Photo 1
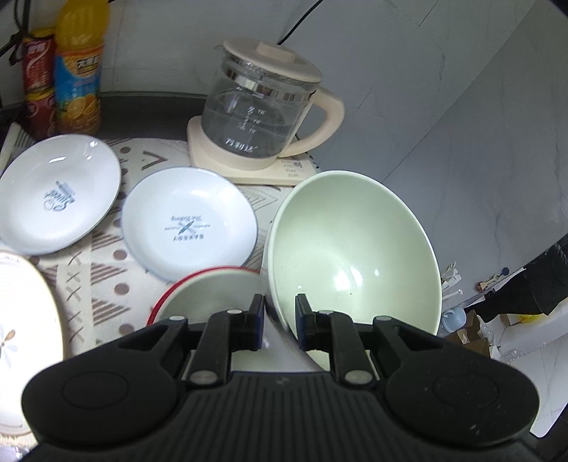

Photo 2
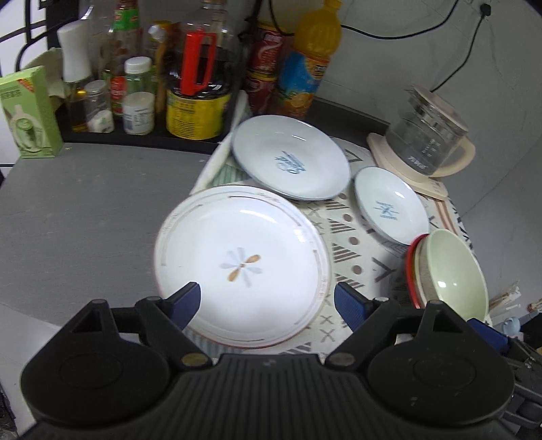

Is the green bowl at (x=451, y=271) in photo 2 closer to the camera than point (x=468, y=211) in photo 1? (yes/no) Yes.
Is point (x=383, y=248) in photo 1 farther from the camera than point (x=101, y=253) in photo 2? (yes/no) No.
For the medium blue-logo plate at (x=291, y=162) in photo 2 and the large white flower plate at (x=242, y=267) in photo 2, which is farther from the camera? The medium blue-logo plate.
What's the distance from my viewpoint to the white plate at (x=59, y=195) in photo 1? ~10.2 inches.
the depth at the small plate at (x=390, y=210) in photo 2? ~16.8 inches.
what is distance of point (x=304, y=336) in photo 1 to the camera ~4.1 inches.
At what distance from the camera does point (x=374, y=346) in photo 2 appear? ~2.6 inches.
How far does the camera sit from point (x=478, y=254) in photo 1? ~27.2 inches.
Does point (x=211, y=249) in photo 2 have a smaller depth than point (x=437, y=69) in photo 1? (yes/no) Yes.
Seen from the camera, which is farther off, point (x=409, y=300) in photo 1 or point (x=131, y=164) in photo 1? Point (x=131, y=164) in photo 1.
